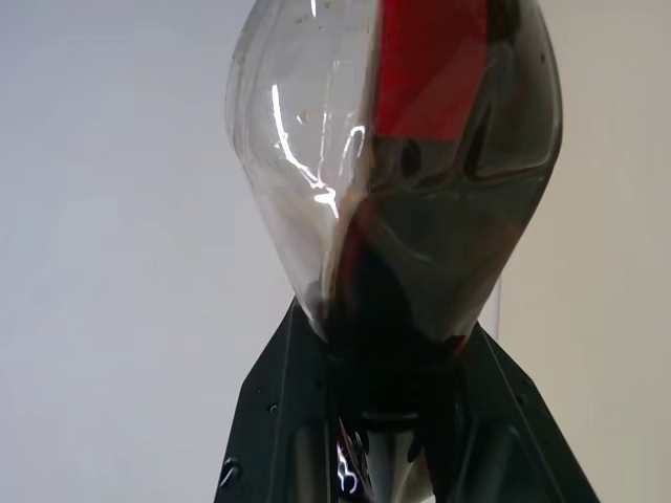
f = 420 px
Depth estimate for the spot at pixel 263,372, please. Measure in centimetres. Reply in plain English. That's 6.9 centimetres.
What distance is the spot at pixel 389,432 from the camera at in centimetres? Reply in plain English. Estimated at 7.3 centimetres.
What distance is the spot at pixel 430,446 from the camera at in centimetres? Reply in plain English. That's 7.0 centimetres.
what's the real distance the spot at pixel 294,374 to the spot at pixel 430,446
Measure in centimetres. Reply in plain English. Approximately 2.7 centimetres.
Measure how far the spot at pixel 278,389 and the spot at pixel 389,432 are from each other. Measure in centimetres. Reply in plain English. 2.3 centimetres or so.
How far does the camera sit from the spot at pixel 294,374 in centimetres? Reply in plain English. About 6.7 centimetres.
